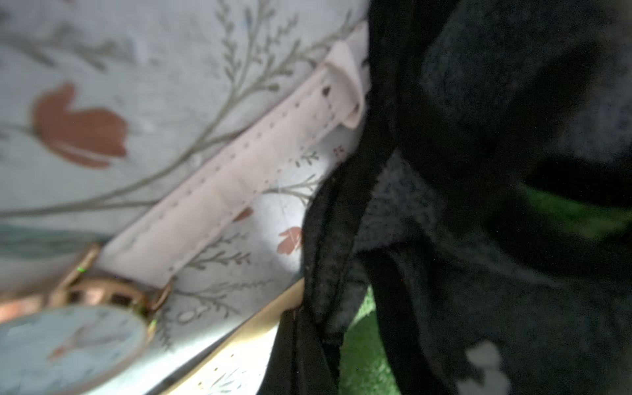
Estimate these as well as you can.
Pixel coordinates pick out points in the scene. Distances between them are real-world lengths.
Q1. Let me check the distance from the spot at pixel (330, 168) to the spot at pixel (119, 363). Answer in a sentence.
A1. The segment joining the spot at pixel (330, 168) and the spot at pixel (119, 363) has a length of 0.081 m.

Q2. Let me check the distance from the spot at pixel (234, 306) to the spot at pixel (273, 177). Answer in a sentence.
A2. The segment joining the spot at pixel (234, 306) and the spot at pixel (273, 177) has a length of 0.047 m.

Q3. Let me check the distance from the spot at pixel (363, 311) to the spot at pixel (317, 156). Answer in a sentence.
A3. The segment joining the spot at pixel (363, 311) and the spot at pixel (317, 156) has a length of 0.061 m.

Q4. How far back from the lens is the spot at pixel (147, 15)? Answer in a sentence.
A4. In camera coordinates, the spot at pixel (147, 15) has a depth of 0.035 m.

